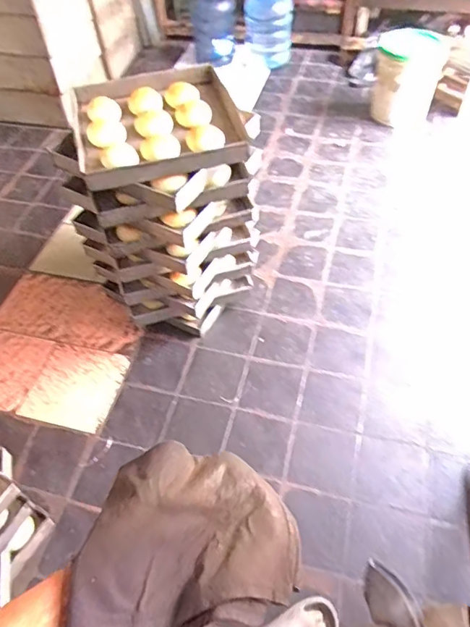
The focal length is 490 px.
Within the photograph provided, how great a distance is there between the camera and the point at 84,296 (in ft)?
6.402

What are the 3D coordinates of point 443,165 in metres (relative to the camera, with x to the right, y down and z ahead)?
(1.008, -0.714, 2.352)

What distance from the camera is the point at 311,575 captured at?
1.337 m

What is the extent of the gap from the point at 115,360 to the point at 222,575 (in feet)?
4.590

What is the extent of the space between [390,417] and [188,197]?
958 millimetres

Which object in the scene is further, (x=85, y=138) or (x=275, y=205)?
(x=275, y=205)

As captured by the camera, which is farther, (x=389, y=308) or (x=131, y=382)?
(x=389, y=308)

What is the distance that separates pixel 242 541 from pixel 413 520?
1100mm

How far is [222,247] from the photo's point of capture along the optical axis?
61.04 inches

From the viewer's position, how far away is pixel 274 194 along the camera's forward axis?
2.294 m

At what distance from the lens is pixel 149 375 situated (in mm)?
1707

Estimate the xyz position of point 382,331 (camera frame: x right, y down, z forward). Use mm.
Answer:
(556, 70, 1839)

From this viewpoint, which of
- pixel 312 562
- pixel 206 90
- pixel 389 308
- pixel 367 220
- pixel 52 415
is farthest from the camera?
pixel 367 220

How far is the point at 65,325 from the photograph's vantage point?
6.224ft

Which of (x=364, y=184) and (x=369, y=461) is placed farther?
(x=364, y=184)

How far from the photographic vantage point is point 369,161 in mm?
2364

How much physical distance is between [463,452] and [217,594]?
129.9cm

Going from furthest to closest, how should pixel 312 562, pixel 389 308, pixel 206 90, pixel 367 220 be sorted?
pixel 367 220 > pixel 389 308 > pixel 206 90 > pixel 312 562

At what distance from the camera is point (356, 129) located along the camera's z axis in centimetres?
254.0

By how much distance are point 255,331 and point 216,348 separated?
0.166m

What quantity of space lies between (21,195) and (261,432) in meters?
1.715

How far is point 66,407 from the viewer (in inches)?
66.08

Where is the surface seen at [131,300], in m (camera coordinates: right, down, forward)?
(-0.360, -0.047, 1.700)
